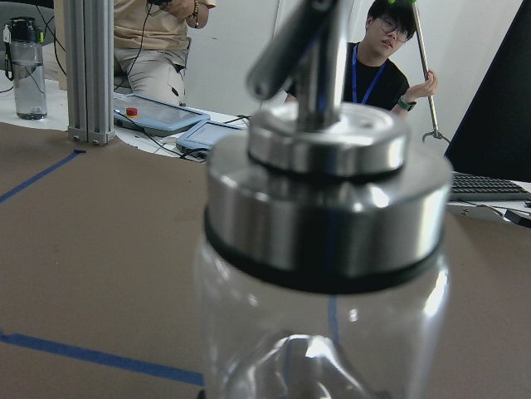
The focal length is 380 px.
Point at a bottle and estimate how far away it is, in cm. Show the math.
Location: (22, 33)
Endpoints: (22, 16), (27, 119)
Span in pixels = √((27 − 22)² + (119 − 16)²) = 103 px
Physical span ≈ 23.9 cm
Distance = focal length × physical span ÷ span in pixels = 380 × 23.9 ÷ 103 = 88.2 cm
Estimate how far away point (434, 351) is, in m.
0.35
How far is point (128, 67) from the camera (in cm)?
157.2
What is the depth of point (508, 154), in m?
0.71
